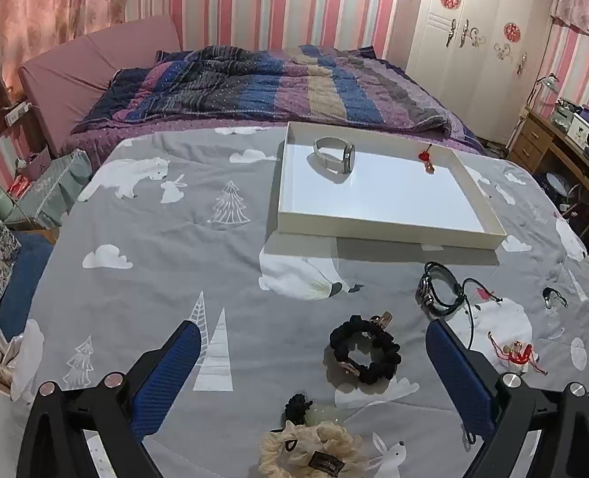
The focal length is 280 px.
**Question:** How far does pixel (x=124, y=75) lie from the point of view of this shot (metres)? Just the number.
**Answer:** 1.205

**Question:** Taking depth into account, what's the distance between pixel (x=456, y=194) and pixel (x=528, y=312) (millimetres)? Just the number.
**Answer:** 239

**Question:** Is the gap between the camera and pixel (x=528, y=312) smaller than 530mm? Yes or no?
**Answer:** yes

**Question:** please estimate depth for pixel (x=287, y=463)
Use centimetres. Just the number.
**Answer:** 15.8

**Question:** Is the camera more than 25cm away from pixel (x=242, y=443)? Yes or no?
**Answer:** no

